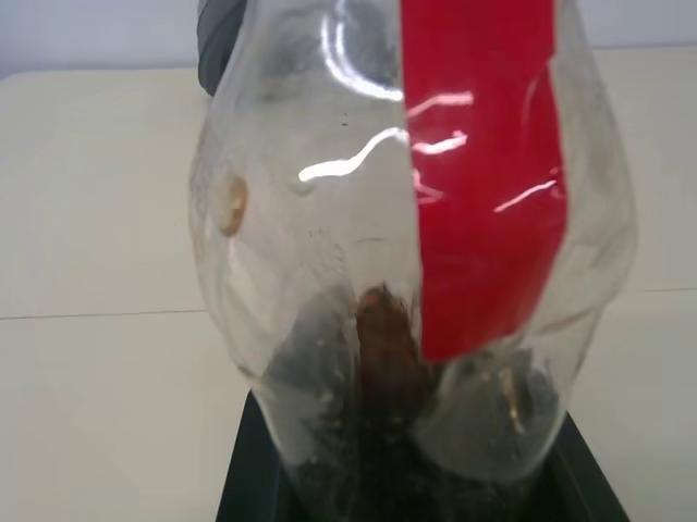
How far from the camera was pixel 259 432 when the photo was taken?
2.57 inches

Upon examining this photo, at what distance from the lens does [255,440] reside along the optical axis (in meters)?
0.064
